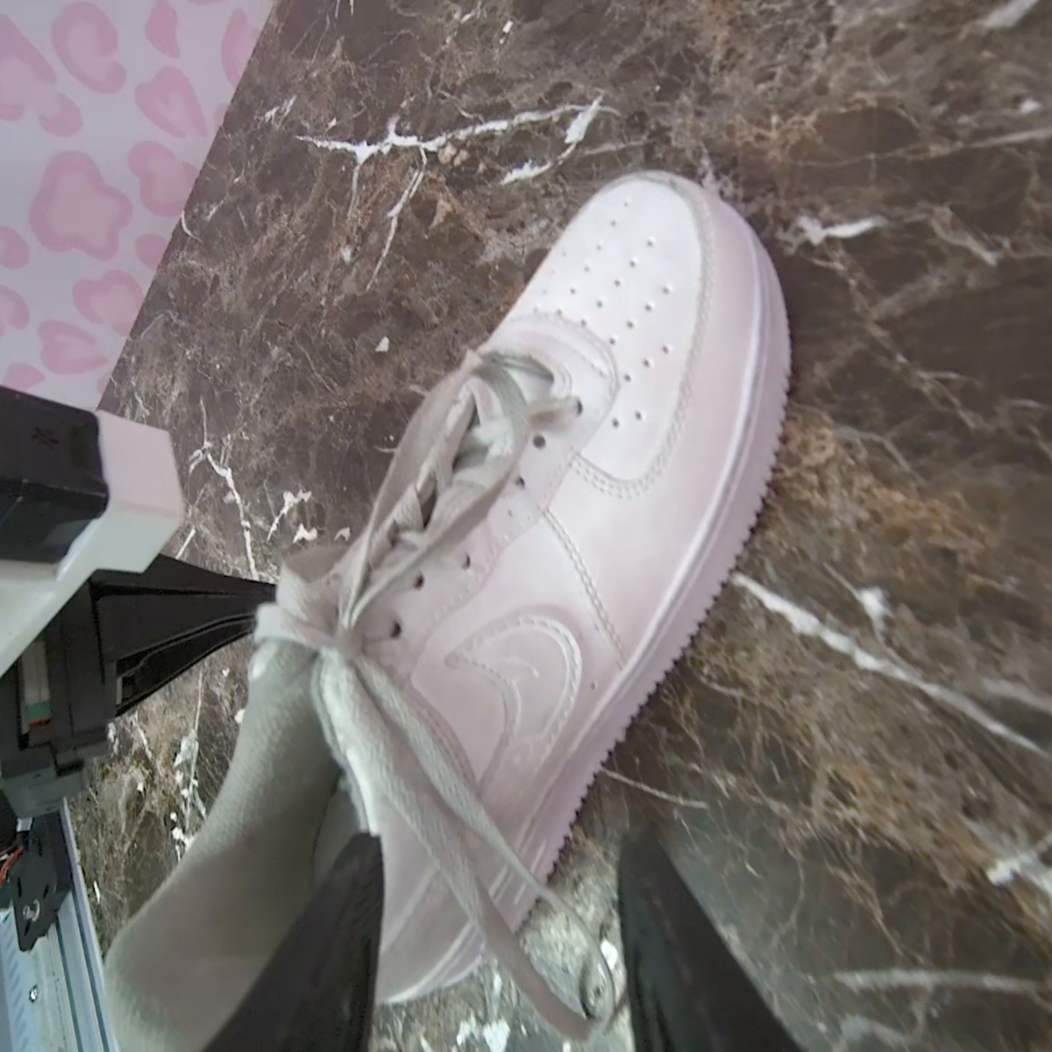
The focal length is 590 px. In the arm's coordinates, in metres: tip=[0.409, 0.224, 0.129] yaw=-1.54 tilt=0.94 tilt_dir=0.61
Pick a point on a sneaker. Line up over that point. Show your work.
Sneaker: pixel (468, 648)
Spot straight below the gripper: (716, 784)
Offset right in the image ≈ -0.040 m
Offset up in the image ≈ 0.036 m
Image right, in the arm's axes = (cos(yaw), sin(yaw)) = (cos(-1.54), sin(-1.54)) = (0.031, -1.000)
Image up, in the arm's axes = (-sin(yaw), cos(yaw)) = (1.000, 0.031)
Move = offset right * image right + offset up * image up = -0.040 * (0.031, -1.000) + 0.036 * (1.000, 0.031) = (0.035, 0.041) m
Target = tip + move = (0.409, 0.224) + (0.035, 0.041) = (0.444, 0.265) m
Length of the move = sqrt(0.035^2 + 0.041^2) = 0.054 m
Lined up before the move (within 0.02 m)? 0.054 >= 0.02, so no
